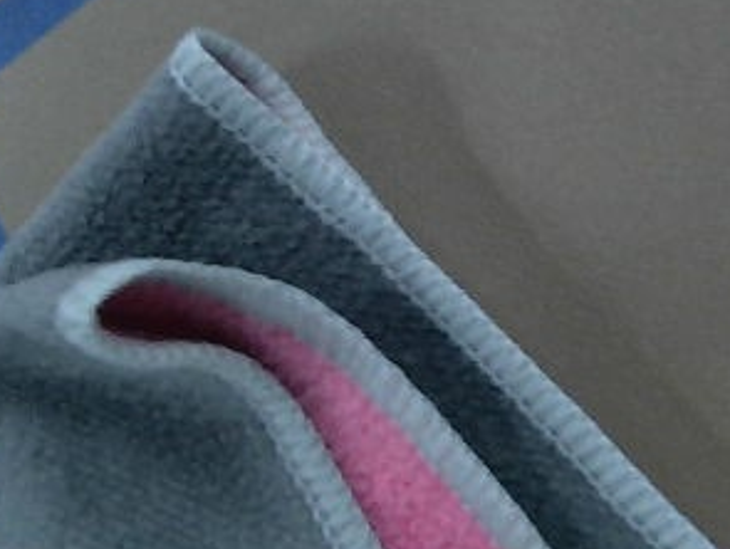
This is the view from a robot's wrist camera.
- Along the viewing direction, how far away is the point at 555,75 (inches)? Number only.
= 6.2
- Work out how far the point at 1,463 is from the camera's viewpoint. Report lengths in inches. Number only.
= 6.4
- Tell me the distance between the point at 555,75 and the point at 691,520. Report lengths in inches. Number only.
= 2.5
- distance from camera to the point at 196,322 (inches)? Number only.
= 6.0
- camera to the point at 171,438 distance pls
Report lengths in inches. Number only.
= 6.3
- Let me check the distance from the point at 233,359 to the point at 171,438. Report lengths in inches. Number only.
= 0.6
- What is the Euclidean distance between the point at 1,463 and the point at 102,525 (inches)? Number only.
= 0.7
- Estimate depth: the point at 233,359. Report lengths in inches. Number only.
= 6.0
